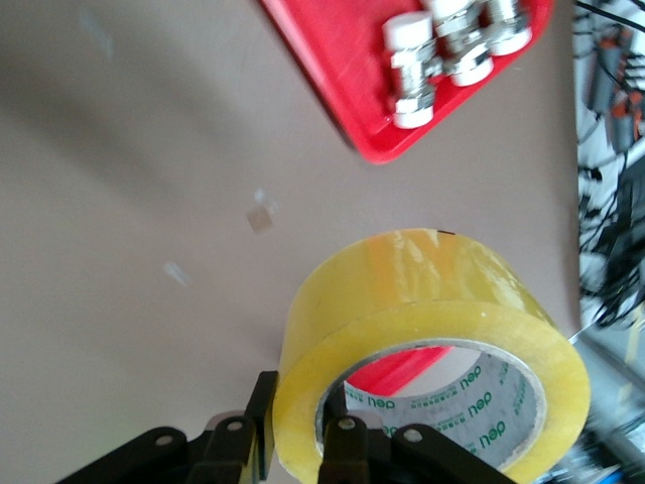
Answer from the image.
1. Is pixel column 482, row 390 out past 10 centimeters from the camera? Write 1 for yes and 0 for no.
1
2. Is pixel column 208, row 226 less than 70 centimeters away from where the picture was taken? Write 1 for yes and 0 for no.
1
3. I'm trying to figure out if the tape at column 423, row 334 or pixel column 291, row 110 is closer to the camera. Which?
the tape at column 423, row 334
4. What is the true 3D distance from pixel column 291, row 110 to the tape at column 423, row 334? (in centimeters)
33.0 centimeters
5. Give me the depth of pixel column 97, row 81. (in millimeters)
312 millimeters
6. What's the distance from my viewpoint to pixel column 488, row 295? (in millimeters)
115 millimeters
